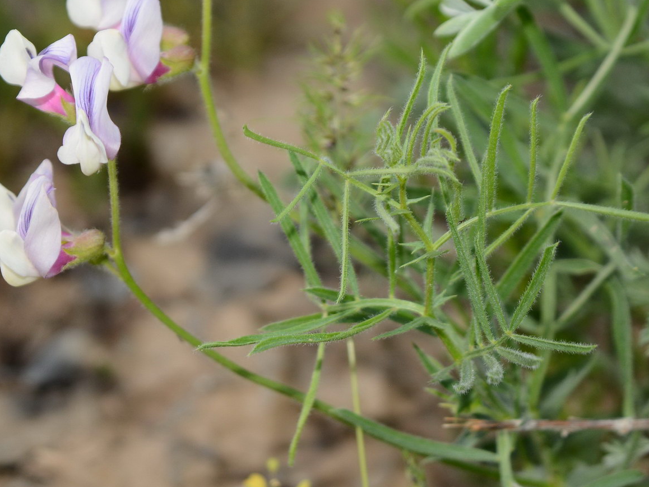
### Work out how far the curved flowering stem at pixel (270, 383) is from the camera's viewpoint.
8.7 inches

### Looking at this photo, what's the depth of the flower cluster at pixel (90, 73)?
7.9 inches

